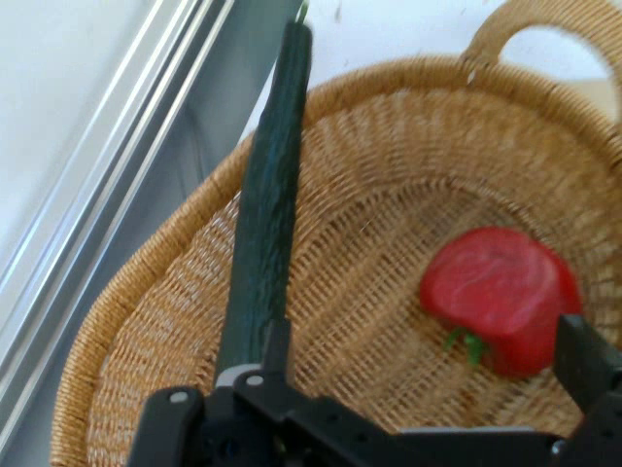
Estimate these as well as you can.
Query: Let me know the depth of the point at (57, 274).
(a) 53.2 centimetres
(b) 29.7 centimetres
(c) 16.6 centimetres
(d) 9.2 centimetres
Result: a
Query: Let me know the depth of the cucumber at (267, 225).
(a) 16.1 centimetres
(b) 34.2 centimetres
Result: b
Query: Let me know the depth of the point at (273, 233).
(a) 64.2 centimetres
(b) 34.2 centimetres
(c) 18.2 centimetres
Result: b
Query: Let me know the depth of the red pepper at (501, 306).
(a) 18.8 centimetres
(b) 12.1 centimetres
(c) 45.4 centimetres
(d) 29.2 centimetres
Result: d
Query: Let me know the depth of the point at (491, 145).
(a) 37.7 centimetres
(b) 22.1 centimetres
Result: a
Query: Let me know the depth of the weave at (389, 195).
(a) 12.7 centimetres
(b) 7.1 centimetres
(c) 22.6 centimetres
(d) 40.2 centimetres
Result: d
